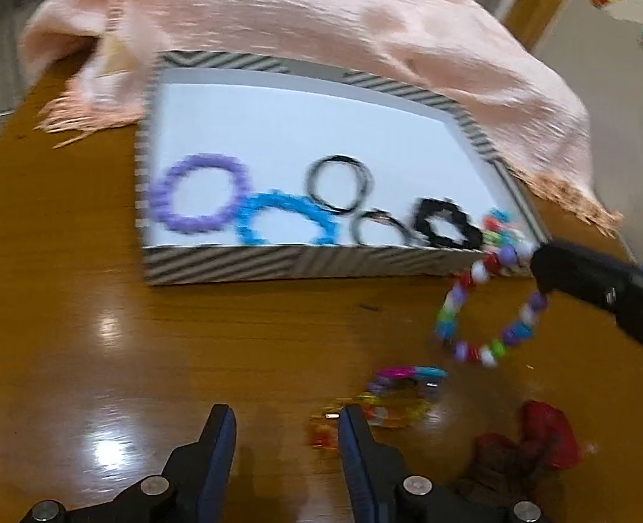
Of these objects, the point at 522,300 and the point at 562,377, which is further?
the point at 522,300

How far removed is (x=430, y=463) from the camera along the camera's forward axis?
18.1 cm

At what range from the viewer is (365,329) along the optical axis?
0.220 meters

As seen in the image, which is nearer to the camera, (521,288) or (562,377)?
(562,377)

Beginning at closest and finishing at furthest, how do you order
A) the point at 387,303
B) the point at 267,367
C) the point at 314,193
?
the point at 267,367 < the point at 387,303 < the point at 314,193

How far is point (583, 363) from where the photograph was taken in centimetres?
27.9

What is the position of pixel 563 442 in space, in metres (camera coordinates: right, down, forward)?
(0.179, 0.120, 0.204)

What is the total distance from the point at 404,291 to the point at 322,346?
3.02 inches

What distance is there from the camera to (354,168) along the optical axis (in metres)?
0.305

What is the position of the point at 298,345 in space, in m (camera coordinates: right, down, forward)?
(-0.013, 0.046, 0.200)

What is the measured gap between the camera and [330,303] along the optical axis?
0.733ft

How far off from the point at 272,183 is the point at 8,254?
0.188 meters

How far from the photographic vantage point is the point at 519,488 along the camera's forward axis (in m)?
0.154

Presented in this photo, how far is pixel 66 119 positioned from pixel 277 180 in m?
0.200

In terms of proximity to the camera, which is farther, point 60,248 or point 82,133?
point 82,133

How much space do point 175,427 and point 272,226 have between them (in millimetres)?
137

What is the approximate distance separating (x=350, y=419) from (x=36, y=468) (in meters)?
0.150

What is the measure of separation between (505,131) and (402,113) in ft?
0.536

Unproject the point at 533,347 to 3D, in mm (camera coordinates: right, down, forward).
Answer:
(176, 63, 265)

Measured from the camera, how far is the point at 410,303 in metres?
0.245

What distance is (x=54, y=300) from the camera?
0.168m

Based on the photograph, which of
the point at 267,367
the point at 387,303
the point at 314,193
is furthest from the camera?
the point at 314,193

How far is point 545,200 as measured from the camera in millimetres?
439
